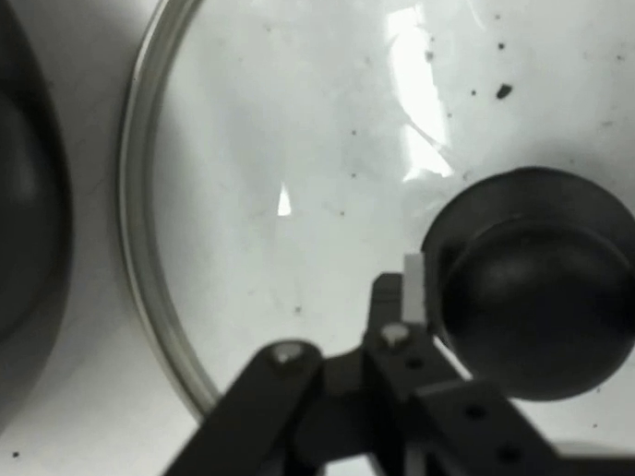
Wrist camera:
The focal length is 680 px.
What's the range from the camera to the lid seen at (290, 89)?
Around 7.9 inches.
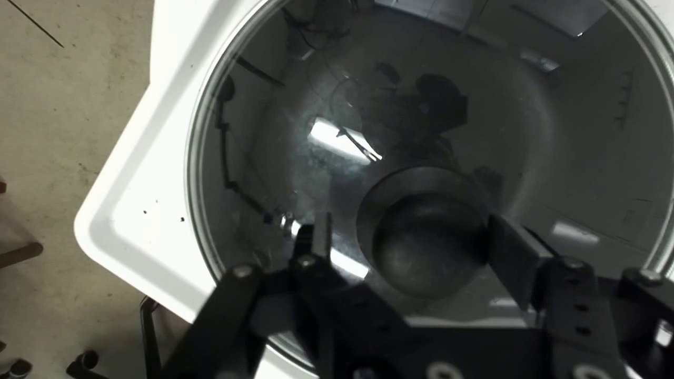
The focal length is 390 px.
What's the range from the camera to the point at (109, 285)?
Around 54.1 inches.
